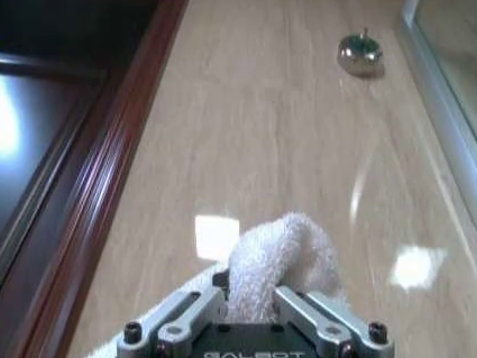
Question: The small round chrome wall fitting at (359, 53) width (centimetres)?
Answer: about 8.8 cm

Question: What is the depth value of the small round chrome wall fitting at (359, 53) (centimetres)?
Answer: about 72.4 cm

